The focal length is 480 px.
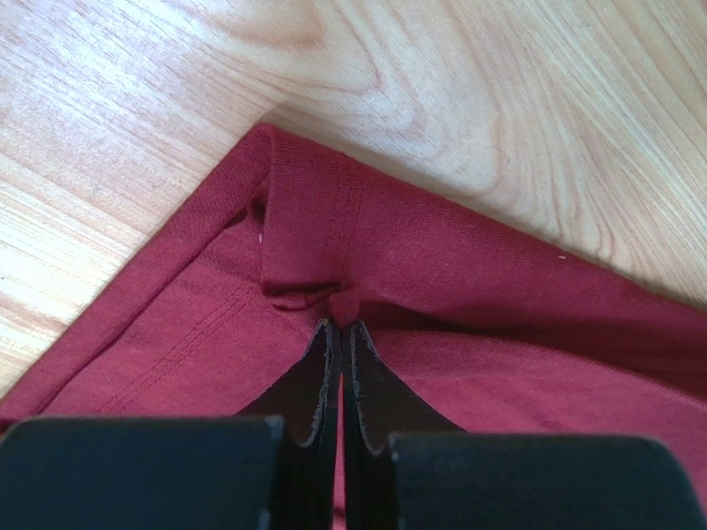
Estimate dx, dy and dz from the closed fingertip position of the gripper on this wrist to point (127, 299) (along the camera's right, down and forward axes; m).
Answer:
(-0.069, -0.009, 0.003)

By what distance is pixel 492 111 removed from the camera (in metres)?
0.132

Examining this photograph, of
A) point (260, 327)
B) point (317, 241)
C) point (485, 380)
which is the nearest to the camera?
point (317, 241)

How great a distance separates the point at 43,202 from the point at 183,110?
0.159 feet

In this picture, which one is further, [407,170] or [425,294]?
[425,294]

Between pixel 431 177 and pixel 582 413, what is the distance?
15.7 cm

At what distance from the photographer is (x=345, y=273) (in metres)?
0.156

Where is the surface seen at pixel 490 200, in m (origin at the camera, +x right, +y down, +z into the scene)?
(0.043, -0.020, 0.150)

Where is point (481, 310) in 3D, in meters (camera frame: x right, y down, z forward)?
(0.047, 0.017, 0.176)

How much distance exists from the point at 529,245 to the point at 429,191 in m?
0.042

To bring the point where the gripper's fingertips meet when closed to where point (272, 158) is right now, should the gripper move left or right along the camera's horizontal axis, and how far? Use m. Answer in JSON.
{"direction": "left", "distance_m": 0.018}

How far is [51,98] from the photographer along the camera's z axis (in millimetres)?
113

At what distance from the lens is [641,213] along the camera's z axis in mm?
162

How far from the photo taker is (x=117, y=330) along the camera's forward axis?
160 mm

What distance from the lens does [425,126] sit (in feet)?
0.433

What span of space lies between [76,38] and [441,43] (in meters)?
0.086

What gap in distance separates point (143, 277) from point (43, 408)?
77 millimetres

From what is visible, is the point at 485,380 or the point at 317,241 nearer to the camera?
the point at 317,241

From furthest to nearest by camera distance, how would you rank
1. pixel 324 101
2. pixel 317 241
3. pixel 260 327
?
1. pixel 260 327
2. pixel 317 241
3. pixel 324 101

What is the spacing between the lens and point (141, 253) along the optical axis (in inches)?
5.58

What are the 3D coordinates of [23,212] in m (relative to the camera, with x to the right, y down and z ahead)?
(-0.092, -0.015, 0.130)

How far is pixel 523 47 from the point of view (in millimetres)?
122

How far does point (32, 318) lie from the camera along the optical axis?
0.153 meters

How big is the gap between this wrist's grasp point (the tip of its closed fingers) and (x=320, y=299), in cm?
1.4

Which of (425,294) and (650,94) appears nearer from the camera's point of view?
(650,94)

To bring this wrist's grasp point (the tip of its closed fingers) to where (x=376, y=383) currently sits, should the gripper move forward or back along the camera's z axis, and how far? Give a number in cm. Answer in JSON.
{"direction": "back", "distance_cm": 5.7}

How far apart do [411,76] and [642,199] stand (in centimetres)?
9.2
